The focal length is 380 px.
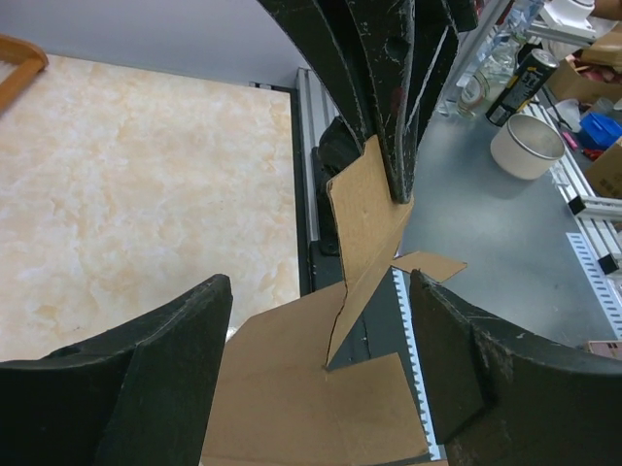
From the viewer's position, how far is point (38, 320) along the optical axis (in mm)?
390

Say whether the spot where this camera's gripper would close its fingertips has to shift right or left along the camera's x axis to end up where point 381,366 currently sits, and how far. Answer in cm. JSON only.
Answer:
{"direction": "right", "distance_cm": 2.9}

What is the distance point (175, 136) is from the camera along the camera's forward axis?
0.570 meters

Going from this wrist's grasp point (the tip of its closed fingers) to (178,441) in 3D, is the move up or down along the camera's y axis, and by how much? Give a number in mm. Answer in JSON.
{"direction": "down", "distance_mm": 34}

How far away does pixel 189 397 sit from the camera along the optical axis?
0.338 feet

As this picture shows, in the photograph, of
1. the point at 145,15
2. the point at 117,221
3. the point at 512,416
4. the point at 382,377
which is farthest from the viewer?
the point at 145,15

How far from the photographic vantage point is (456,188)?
0.655m

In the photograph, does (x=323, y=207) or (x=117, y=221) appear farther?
(x=323, y=207)

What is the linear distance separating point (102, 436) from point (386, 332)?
1.435 ft

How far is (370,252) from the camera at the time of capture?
0.171 m

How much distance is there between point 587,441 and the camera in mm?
54

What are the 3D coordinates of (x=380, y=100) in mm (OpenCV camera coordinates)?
(25, -51, 146)

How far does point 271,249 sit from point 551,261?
0.462 meters

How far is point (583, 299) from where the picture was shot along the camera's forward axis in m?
0.593

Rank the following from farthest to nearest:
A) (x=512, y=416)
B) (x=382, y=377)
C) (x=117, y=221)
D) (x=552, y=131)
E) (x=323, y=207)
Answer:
(x=552, y=131), (x=323, y=207), (x=117, y=221), (x=382, y=377), (x=512, y=416)

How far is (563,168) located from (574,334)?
0.382 m

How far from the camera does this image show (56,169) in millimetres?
489

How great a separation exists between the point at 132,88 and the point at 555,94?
295.1 cm

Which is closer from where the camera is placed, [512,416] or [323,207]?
[512,416]

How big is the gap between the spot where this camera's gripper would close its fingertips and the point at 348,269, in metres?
0.015

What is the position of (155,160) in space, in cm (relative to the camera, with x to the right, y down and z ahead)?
(-22.8, -10.4, 53.8)

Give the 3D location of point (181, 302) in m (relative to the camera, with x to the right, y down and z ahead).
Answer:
(-0.039, 0.020, 0.111)

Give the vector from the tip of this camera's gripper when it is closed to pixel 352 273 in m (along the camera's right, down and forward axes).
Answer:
(0.014, -0.002, 0.011)

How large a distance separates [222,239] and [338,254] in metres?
0.157

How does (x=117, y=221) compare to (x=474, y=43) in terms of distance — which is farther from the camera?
(x=474, y=43)

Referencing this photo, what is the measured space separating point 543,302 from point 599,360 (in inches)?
23.15

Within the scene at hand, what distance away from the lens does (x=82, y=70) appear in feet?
1.949
